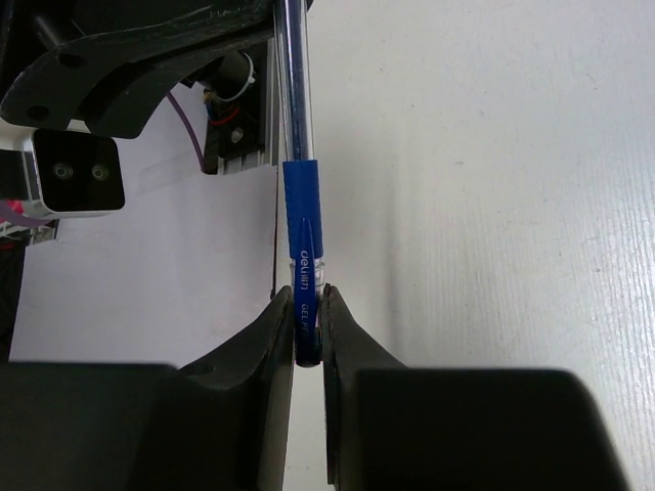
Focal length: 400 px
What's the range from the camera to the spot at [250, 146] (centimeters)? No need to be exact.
The camera is 49 cm from the spot at [250, 146].

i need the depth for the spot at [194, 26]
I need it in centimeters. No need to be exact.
It's about 12 cm away.

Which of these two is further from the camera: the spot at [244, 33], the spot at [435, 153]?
The spot at [435, 153].

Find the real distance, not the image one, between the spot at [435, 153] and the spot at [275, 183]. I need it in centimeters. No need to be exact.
Just about 18 cm.

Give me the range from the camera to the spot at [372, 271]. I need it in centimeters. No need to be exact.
Close to 38 cm.

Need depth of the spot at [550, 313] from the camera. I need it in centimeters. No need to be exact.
About 30 cm.

